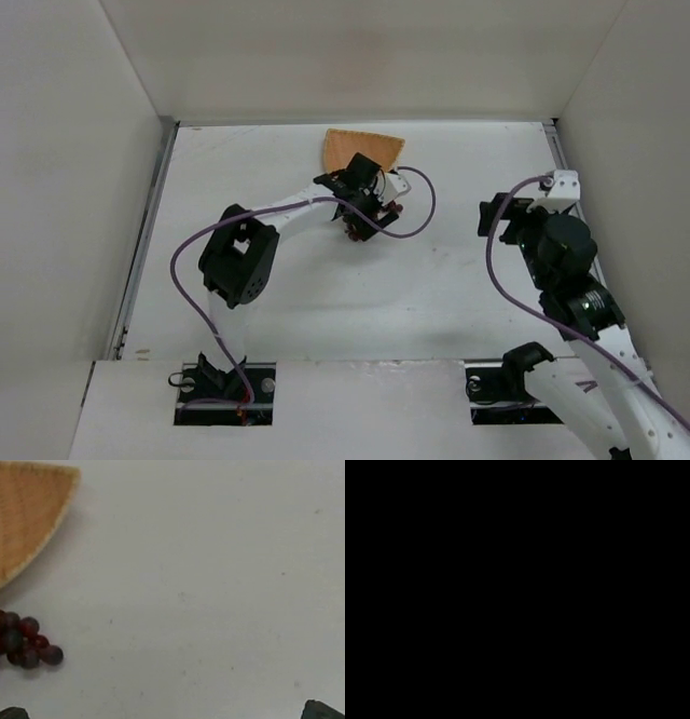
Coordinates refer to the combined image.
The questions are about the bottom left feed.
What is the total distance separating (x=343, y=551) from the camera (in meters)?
0.486

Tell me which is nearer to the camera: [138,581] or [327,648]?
[327,648]

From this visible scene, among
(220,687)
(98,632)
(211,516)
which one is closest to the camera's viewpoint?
(220,687)

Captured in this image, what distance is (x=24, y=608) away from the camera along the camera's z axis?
49.3 cm

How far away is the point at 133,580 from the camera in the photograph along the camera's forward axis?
0.495m

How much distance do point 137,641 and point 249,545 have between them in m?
0.155

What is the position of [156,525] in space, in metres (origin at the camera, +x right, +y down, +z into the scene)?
(-0.017, -0.069, 0.530)

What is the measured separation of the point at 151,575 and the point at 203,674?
12.2cm

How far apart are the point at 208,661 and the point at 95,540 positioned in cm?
18.9

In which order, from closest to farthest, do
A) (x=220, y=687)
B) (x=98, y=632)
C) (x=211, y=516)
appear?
(x=220, y=687), (x=98, y=632), (x=211, y=516)

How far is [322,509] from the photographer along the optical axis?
1.695 ft

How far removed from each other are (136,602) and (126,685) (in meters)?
0.089

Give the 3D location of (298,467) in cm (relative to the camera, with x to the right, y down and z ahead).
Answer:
(14.1, -13.4, 55.2)

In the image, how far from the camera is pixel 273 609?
45.9 cm

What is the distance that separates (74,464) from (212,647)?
292 mm

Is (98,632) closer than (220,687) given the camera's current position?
No

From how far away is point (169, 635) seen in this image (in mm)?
458

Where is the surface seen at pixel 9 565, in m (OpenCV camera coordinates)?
(-0.164, -0.023, 0.486)

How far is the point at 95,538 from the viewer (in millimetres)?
529

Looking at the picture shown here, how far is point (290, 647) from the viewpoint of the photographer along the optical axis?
437 millimetres

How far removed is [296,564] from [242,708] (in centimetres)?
16.1

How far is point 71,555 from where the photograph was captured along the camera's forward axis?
521 millimetres

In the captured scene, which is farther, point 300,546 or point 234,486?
point 234,486
